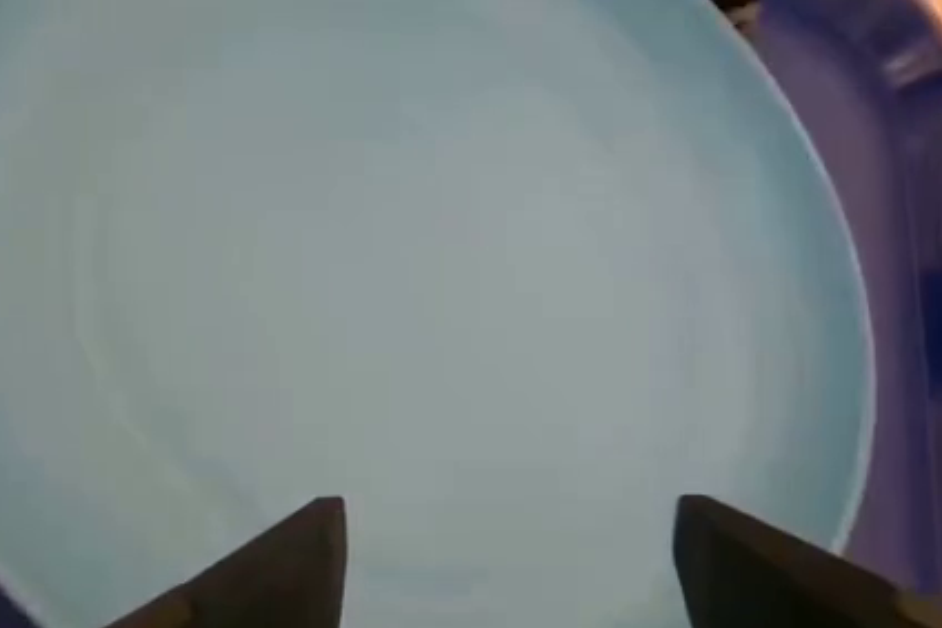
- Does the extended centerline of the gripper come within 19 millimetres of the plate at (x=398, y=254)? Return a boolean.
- false
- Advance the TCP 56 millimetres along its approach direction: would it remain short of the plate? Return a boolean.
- true
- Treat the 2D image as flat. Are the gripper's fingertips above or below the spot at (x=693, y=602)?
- above
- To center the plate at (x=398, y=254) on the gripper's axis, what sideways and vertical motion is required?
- 22 millimetres left / 23 millimetres up
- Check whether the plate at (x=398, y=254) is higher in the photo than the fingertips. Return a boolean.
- true
